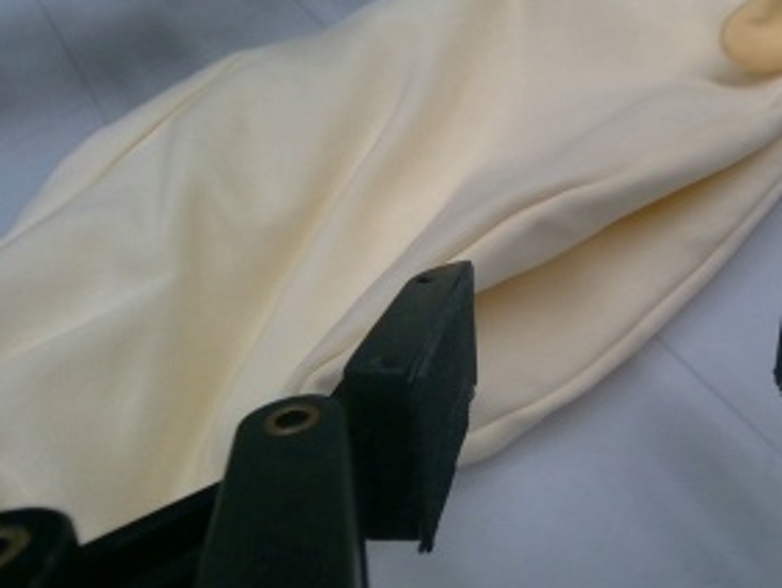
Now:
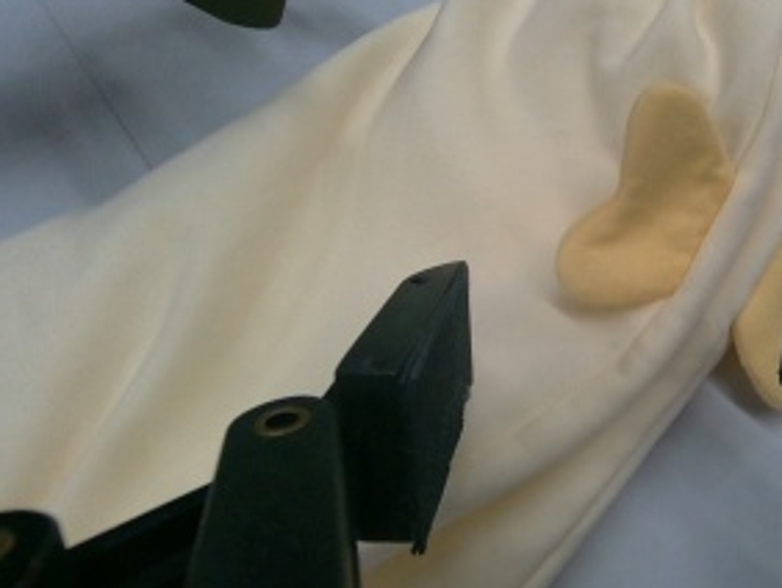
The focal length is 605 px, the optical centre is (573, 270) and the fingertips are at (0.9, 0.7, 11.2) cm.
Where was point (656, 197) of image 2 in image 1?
out of view
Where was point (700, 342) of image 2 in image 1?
out of view
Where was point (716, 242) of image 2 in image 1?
out of view
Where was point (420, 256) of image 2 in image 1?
[590, 66]
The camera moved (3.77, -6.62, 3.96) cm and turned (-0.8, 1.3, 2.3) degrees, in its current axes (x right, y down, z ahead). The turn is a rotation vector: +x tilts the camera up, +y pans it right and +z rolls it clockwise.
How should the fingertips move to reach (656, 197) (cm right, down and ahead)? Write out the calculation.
In image 1: out of view, so can't triangulate
Depth: about 12.6 cm
Right of the camera = (x - centre x) * depth / focal length = (656 - 573) * 12.6 / 605 = 1.7 cm
Down from the camera = (y - centre y) * depth / focal length = (197 - 270) * 12.6 / 605 = -1.5 cm
From the fingertips = (right, down, depth) - fingertips = (1.7, -1.5, 12.6) - (0.9, 0.7, 11.2) = (0.8, -2.2, 1.4) cm
Is that point where the fingertips would close? no
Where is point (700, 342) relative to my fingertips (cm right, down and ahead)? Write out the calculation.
In image 1: out of view, so can't triangulate
Depth: about 12.9 cm
Right of the camera = (x - centre x) * depth / focal length = (700 - 573) * 12.9 / 605 = 2.7 cm
Down from the camera = (y - centre y) * depth / focal length = (342 - 270) * 12.9 / 605 = 1.5 cm
From the fingertips = (right, down, depth) - fingertips = (2.7, 1.5, 12.9) - (0.9, 0.7, 11.2) = (1.8, 0.8, 1.7) cm
Is that point where the fingertips would close? maybe
